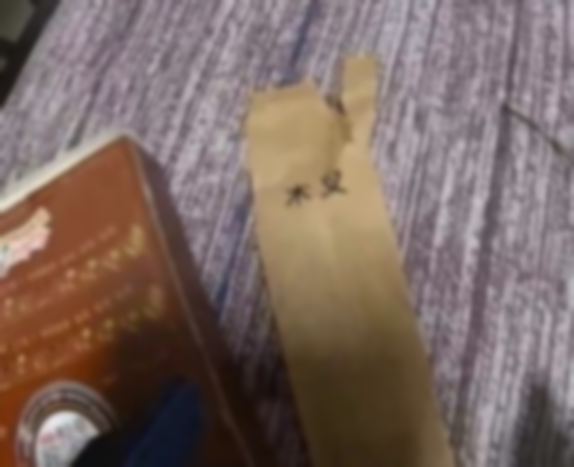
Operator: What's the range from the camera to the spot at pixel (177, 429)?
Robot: 10.5cm from the camera.
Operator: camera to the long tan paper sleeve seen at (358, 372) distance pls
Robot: Depth: 14.7cm.
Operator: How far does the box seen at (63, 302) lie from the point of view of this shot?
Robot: Roughly 15.2cm.
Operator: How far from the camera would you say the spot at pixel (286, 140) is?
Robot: About 18.1cm from the camera.
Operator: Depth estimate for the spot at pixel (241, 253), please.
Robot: 17.5cm or so.
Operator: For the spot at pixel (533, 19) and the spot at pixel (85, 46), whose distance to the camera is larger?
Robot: I think the spot at pixel (85, 46).
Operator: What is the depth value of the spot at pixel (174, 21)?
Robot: Roughly 22.1cm.
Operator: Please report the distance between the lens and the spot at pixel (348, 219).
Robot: The camera is 16.3cm from the spot at pixel (348, 219).
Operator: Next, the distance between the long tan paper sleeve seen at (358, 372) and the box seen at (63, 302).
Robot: The distance is about 8.8cm.
